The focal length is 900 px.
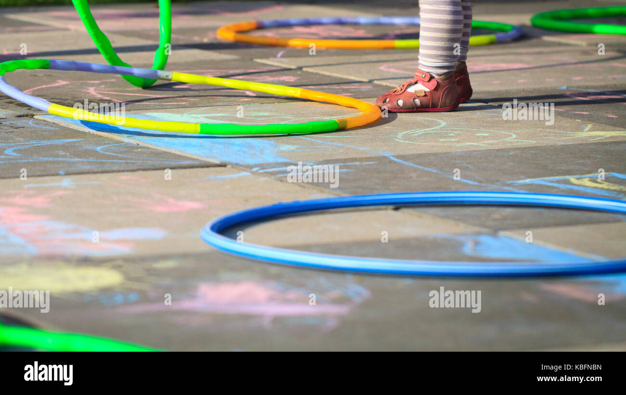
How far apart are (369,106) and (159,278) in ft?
9.01

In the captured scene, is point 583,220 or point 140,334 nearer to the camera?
point 140,334

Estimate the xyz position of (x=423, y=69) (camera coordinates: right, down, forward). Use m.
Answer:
(0.62, -0.72, 5.11)

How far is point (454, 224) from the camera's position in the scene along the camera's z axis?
9.78 ft

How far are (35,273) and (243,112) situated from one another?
2650 mm

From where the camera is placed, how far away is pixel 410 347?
2.06 meters

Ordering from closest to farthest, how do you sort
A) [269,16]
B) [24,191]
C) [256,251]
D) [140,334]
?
[140,334]
[256,251]
[24,191]
[269,16]

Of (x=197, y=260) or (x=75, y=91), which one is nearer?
(x=197, y=260)

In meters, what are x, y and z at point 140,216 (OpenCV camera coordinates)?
(-0.58, 0.06, 3.02)

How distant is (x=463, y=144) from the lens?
4285 millimetres

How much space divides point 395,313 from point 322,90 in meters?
3.68

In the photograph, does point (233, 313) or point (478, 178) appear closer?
point (233, 313)

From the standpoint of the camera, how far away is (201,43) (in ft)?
27.3

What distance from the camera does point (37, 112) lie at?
4.94m

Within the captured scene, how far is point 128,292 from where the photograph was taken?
7.76 ft

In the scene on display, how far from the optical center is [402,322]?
2.19 m

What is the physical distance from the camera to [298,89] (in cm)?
522

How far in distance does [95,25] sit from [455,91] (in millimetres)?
2260

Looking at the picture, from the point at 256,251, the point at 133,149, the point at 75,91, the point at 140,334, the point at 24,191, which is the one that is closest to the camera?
the point at 140,334

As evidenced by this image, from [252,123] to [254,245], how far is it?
7.16 ft

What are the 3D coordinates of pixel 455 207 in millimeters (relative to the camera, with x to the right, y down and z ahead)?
(506, 34, 3203)

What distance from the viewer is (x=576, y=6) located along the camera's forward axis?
12.0 m

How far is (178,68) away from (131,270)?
14.3 ft
